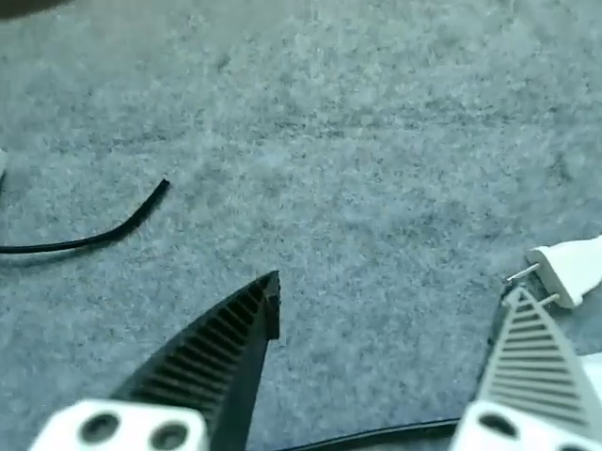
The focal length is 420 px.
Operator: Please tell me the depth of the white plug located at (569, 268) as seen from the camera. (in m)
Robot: 0.154 m
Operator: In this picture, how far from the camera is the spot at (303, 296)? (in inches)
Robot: 7.1 in
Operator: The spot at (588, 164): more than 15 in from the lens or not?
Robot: No
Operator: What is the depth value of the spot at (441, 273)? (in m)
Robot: 0.172 m
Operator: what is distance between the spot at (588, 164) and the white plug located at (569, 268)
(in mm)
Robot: 45 mm
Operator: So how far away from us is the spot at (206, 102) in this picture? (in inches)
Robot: 8.0 in
